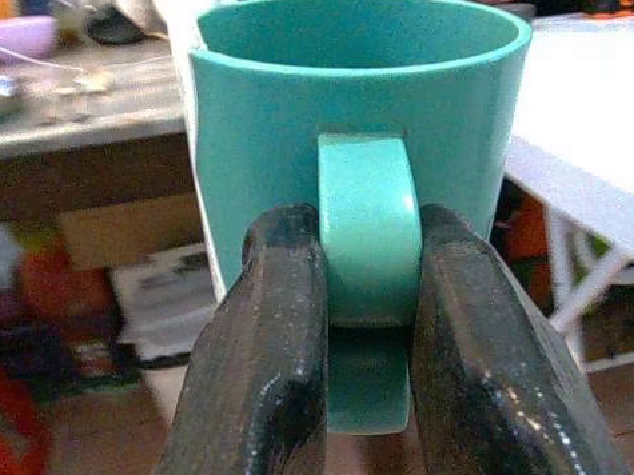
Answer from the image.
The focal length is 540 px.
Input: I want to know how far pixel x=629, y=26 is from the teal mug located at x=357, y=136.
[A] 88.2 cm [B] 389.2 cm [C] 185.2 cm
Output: [A] 88.2 cm
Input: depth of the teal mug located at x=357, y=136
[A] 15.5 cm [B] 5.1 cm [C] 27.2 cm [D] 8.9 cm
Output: [D] 8.9 cm
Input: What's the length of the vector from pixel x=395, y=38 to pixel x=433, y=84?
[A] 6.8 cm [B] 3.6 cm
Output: [A] 6.8 cm
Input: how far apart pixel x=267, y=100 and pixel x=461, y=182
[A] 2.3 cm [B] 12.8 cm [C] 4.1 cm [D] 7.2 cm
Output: [C] 4.1 cm
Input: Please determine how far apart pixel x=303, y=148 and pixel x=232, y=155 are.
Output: 1.6 cm.
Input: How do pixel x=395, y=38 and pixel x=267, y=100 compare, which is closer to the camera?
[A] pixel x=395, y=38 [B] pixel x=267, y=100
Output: [B] pixel x=267, y=100
